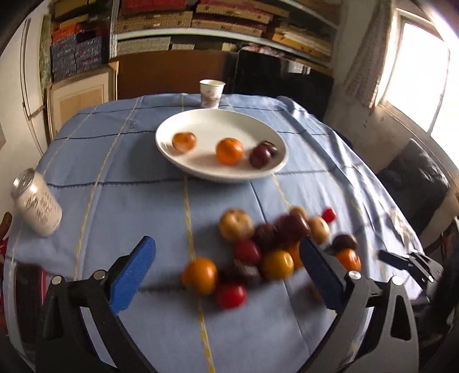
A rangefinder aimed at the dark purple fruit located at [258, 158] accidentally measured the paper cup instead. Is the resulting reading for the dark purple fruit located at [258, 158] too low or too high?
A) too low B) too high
B
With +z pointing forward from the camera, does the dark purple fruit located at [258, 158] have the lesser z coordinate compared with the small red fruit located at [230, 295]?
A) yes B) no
B
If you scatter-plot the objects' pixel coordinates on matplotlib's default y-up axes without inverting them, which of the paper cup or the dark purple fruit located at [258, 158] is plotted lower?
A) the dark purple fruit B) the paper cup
B
